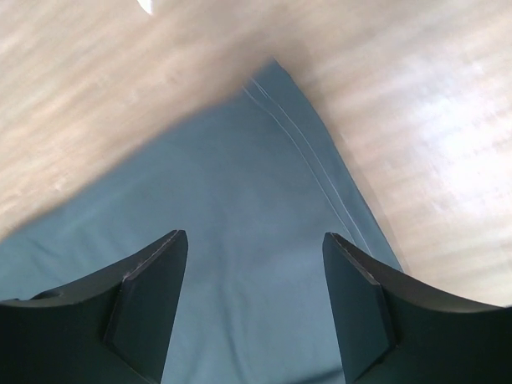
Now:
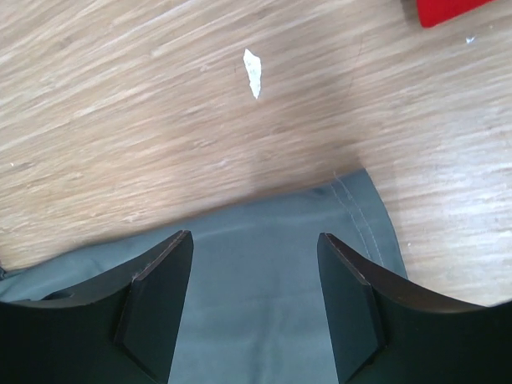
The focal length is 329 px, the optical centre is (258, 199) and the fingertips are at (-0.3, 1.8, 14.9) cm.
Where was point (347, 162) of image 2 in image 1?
[259, 61]
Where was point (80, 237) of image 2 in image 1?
[14, 221]
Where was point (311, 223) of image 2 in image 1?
[239, 140]
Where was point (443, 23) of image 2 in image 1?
out of view
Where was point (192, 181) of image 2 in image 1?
[108, 129]
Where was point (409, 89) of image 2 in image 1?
out of view
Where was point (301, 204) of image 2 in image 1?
[223, 121]
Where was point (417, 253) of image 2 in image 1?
[354, 146]
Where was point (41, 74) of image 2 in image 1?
out of view
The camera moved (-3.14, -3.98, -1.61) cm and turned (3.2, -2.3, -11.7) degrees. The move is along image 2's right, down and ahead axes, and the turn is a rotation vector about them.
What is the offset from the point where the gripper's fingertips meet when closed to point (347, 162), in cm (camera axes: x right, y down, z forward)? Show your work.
In image 1: (259, 61)
Lens distortion: small
With the camera's turn undone = (259, 61) rotated by (-3.2, 2.3, 11.7) degrees = (298, 86)
Parallax in y = 86 - 162 = -76 px
Pixels from centre = 86 - 199 = -113 px
Depth = (focal length * move down - pixels from centre * move ahead) / parallax = (329 * (-3.98) - (-113) * (-1.61)) / (-76) = (-1309.42 - 181.93) / (-76) = -1491.35 / (-76) = 19.6 cm
Right of the camera = (x - centre x) * depth / focal length = (347 - 258) * 19.6 / 329 = 5.3 cm
Down from the camera = (y - centre y) * depth / focal length = (162 - 199) * 19.6 / 329 = -2.2 cm
From the fingertips = (right, down, depth) - fingertips = (5.3, -2.2, 19.6) - (-0.3, 1.8, 14.9) = (5.6, -4.0, 4.7) cm
Would closing now pinch that exact spot? no
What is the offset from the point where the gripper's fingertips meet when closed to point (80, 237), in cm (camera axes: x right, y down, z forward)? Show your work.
In image 1: (14, 221)
Lens distortion: small
With the camera's turn undone = (14, 221) rotated by (-3.2, 2.3, 11.7) degrees = (32, 191)
Parallax in x = 32 - 80 = -48 px
Pixels from centre = 32 - 258 = -226 px
Depth = (focal length * move right - pixels from centre * move ahead) / parallax = (329 * (-3.14) - (-226) * (-1.61)) / (-48) = (-1033.06 - 363.86) / (-48) = -1396.92 / (-48) = 29.1 cm
Right of the camera ≈ -16.0 cm
Down from the camera ≈ 3.4 cm
From the fingertips = (right, down, depth) - fingertips = (-16.0, 3.4, 29.1) - (-0.3, 1.8, 14.9) = (-15.7, 1.6, 14.2) cm
Would closing now pinch that exact spot? no
